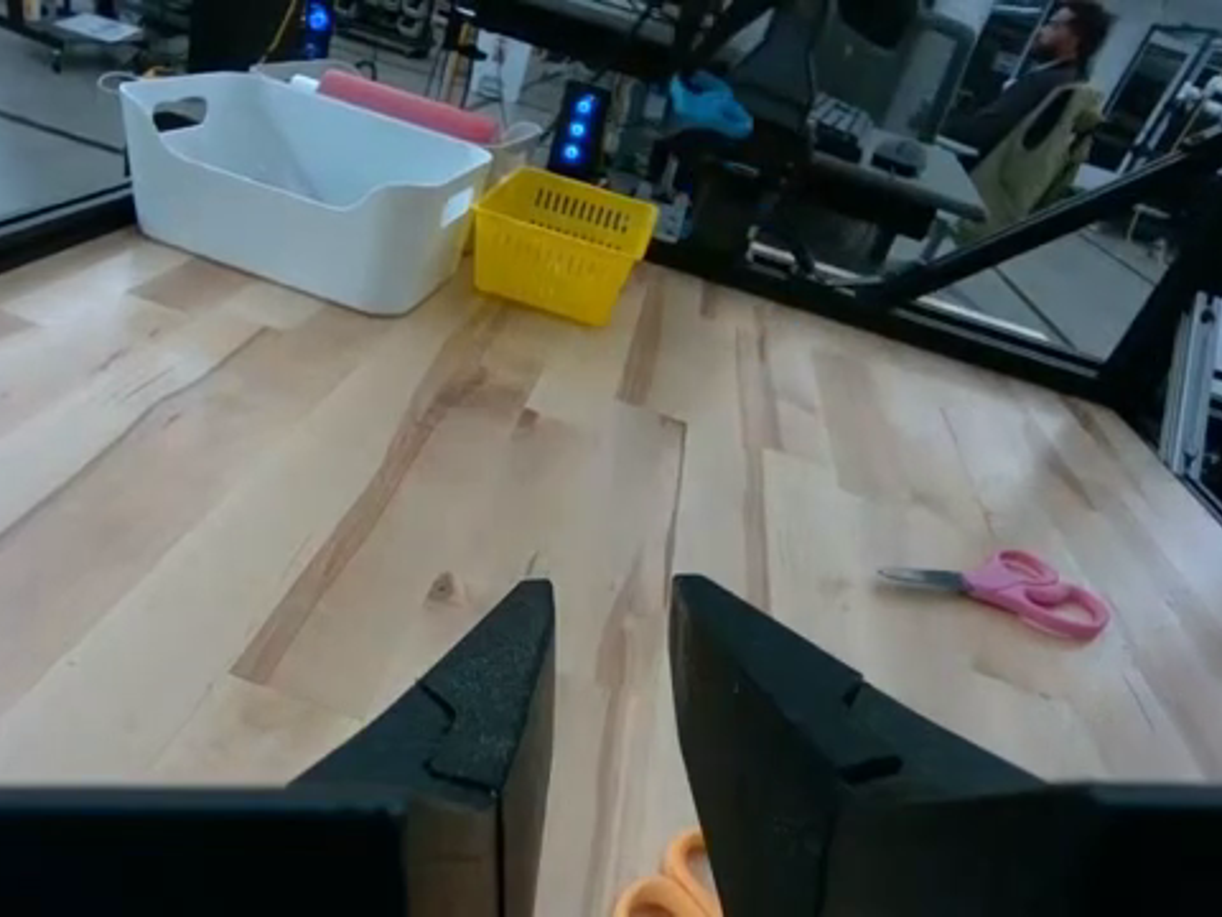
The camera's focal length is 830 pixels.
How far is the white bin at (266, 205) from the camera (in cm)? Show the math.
True size: about 20.2 cm
Edges: (125, 130), (461, 242)
Size in pixels = sqrt((461 - 125)^2 + (242 - 130)^2) = 354 px
Distance from the camera = focal length * true size / size in pixels = 830 * 20.2 / 354 = 47.4 cm
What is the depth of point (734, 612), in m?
0.09
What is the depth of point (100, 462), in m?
0.32
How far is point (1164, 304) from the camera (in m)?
0.64
